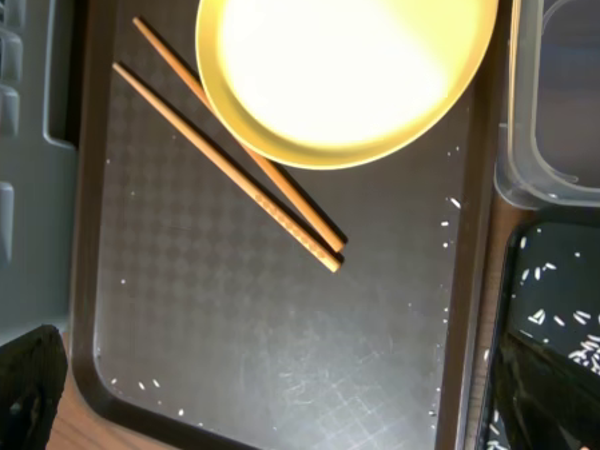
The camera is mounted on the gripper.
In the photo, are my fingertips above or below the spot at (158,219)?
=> Below
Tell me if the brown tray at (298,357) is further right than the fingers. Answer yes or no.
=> Yes
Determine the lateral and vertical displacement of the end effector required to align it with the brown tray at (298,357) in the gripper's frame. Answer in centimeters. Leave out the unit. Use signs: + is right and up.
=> (1.7, -14.1)
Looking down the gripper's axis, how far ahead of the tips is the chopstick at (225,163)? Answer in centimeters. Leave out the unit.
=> 22.4
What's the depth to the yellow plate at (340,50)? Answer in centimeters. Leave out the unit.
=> 27.7
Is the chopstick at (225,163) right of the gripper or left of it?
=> left
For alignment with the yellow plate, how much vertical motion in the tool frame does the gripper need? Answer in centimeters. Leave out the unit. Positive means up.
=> 4.8
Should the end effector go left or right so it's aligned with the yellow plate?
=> right
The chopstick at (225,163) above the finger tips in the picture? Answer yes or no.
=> Yes
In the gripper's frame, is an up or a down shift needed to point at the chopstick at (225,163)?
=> down
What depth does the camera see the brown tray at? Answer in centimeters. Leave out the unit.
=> 29.1
